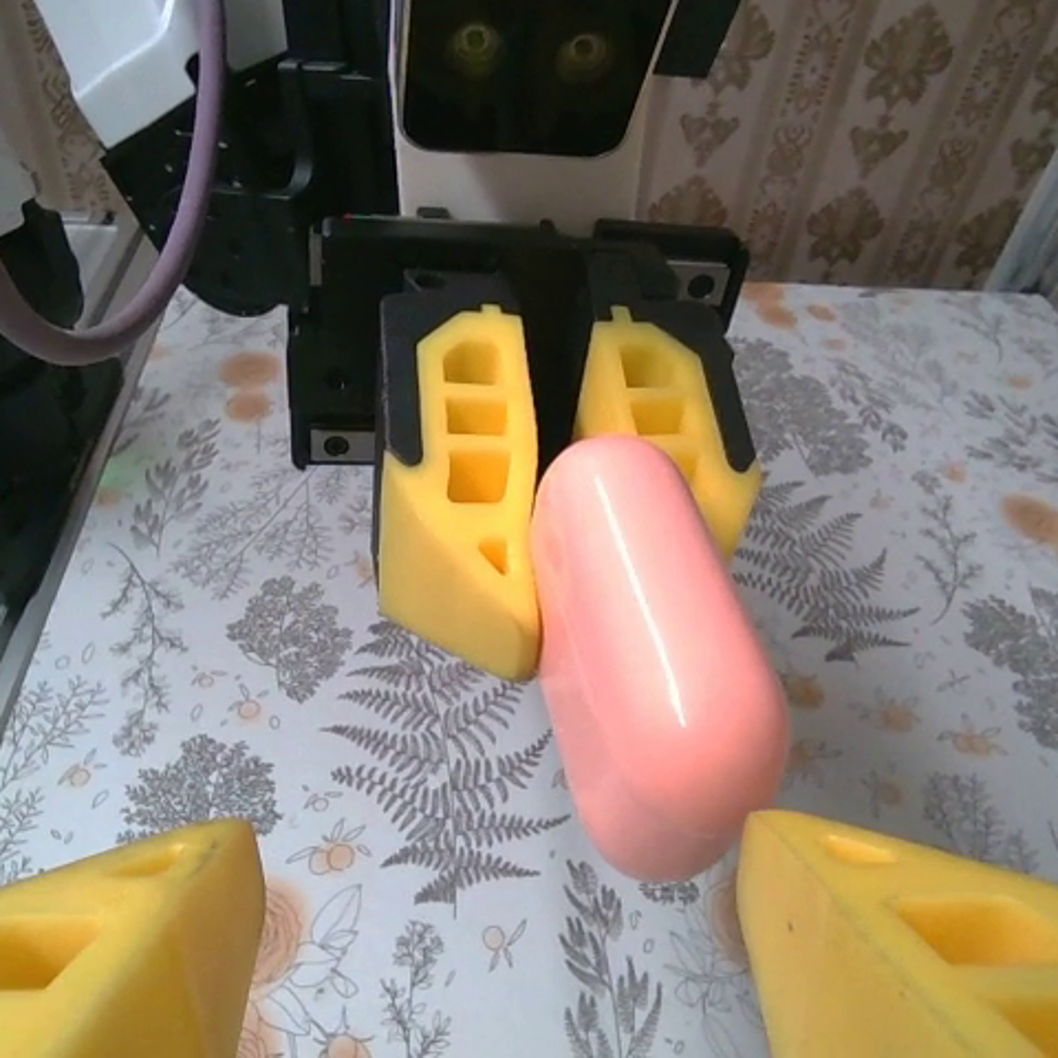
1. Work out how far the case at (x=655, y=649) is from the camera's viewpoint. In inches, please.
4.1 inches
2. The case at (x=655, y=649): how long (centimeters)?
5.9 centimeters
